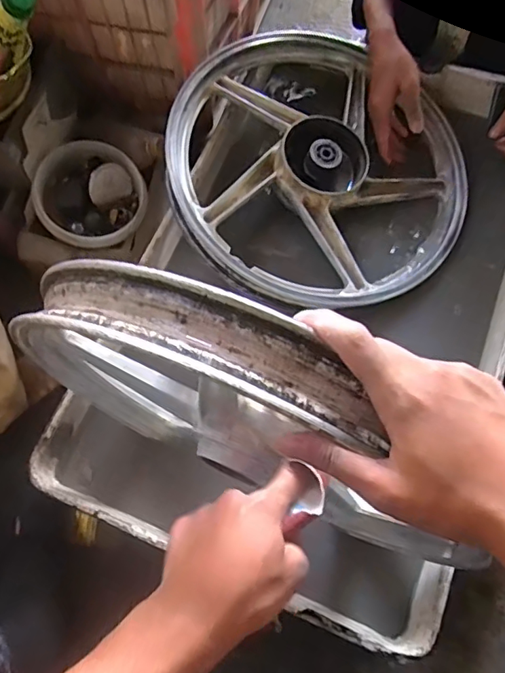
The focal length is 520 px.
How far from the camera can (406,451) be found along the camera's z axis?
0.256m

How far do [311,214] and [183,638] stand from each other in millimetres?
589

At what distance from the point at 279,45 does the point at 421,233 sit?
36.7cm

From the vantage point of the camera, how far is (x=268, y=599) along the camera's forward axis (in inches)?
12.33

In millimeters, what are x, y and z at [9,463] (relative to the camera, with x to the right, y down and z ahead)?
(-324, 169, 695)

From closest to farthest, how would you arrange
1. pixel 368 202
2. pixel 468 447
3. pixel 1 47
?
pixel 468 447
pixel 1 47
pixel 368 202

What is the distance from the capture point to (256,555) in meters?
0.321

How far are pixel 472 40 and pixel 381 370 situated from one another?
82.2 centimetres

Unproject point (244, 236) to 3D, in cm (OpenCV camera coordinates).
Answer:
(-1.3, -15.6, 81.2)

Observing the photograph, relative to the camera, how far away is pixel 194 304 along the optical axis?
30.7 centimetres

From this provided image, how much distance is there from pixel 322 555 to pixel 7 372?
0.476m

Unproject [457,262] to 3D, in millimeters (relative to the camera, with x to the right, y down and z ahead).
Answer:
(290, -105, 738)

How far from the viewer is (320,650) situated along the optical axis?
0.619 meters

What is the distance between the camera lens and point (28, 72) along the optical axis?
67.8 centimetres

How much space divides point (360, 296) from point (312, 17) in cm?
68.7

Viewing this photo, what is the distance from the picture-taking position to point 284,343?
29.5 cm

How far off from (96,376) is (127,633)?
1.095ft

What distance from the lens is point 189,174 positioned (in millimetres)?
736

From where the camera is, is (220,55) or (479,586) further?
(220,55)

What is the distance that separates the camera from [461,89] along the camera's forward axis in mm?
807

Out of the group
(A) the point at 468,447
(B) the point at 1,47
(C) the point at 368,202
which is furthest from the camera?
(C) the point at 368,202

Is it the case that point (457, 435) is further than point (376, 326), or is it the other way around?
point (376, 326)

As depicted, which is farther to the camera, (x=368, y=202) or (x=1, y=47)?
(x=368, y=202)
